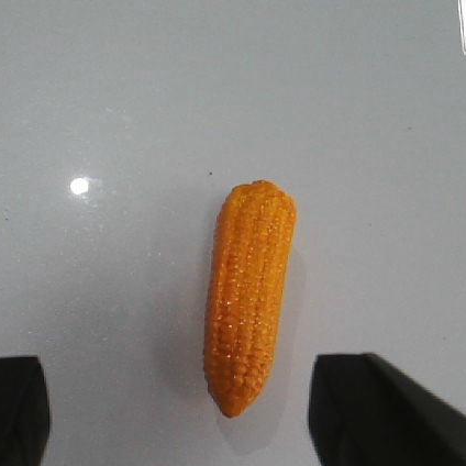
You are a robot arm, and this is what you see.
[request] What distance is the corn near (247,293) from the camera at, in metres?
[reply] around 0.293 meters
[request] Test: the corn near (247,293) width greater than 0.1 meters?
[reply] no
[request] wondering how long the corn near (247,293) is
I need it in metres.
[reply] around 0.136 meters
